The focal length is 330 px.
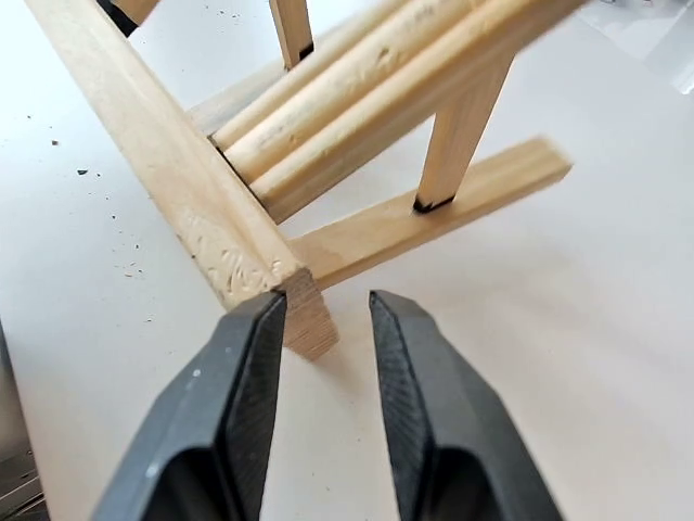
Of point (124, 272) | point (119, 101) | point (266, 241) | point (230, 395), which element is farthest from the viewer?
point (124, 272)

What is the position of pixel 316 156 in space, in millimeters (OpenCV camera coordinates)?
(-8, -38, 103)

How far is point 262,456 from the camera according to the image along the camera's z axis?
72mm

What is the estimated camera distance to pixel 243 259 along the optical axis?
9.7 cm

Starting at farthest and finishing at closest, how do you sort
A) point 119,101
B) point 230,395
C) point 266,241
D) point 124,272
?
point 124,272 > point 119,101 > point 266,241 > point 230,395

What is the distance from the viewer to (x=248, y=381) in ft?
0.209

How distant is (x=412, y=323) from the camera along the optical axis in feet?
0.247

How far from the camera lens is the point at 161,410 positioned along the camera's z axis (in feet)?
0.195

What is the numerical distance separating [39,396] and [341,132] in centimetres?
21.6

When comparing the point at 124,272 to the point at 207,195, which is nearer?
the point at 207,195

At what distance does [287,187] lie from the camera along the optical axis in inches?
4.29

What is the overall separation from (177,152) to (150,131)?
16 mm

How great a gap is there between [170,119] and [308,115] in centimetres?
5.3

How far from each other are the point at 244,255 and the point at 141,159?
56mm

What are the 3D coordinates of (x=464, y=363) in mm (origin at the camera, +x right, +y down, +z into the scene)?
(25, 17, 67)

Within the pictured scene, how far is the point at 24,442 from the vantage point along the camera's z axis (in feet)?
0.567

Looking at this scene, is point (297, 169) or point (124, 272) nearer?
point (297, 169)

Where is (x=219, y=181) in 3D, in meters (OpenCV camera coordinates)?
(-0.038, -0.031, 0.104)

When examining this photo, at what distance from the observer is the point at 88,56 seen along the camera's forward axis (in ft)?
0.432

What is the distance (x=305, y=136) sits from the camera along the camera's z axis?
102 millimetres

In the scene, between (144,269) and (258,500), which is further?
(144,269)

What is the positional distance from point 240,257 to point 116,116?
0.080 meters
